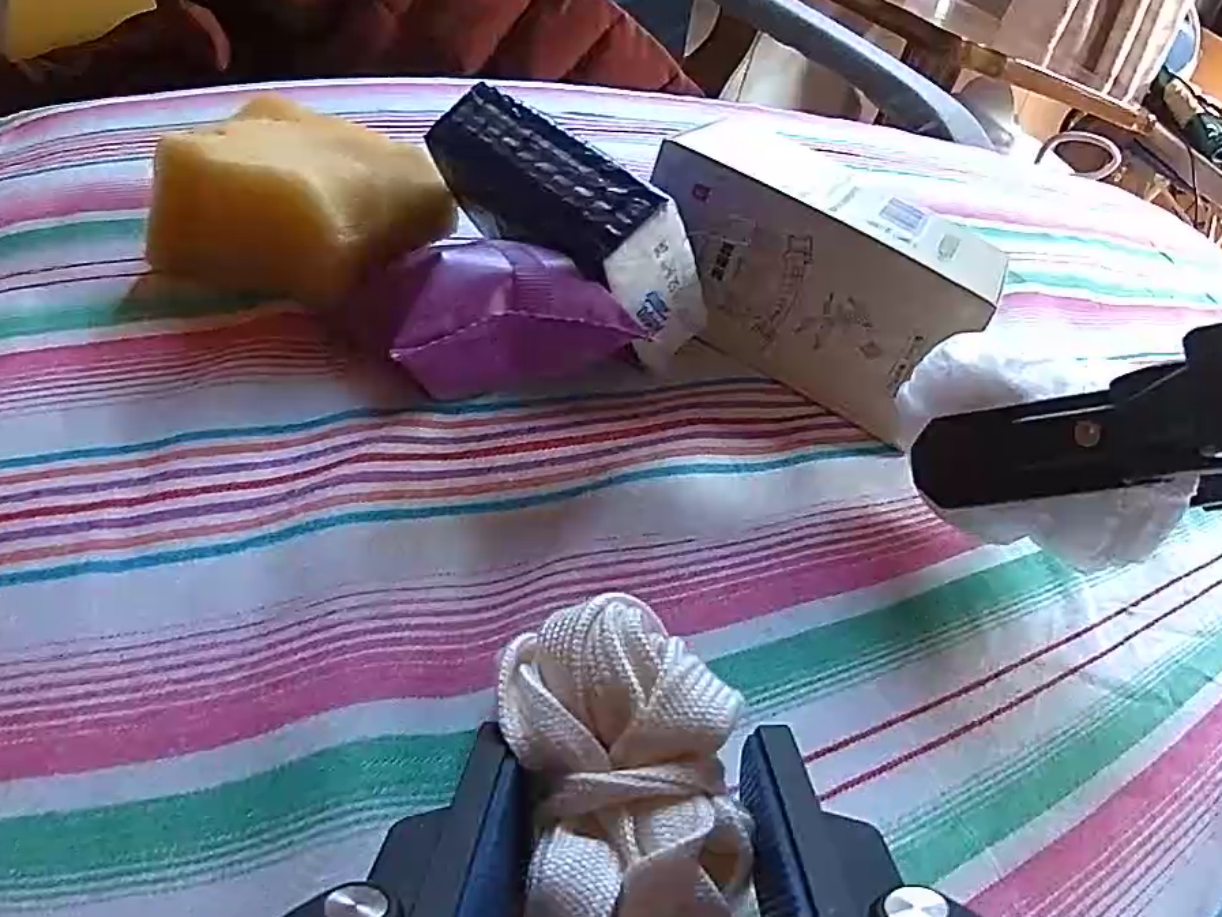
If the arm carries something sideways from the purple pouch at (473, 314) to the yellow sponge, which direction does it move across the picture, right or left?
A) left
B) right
A) left
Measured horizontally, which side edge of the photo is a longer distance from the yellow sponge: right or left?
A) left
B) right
B) right
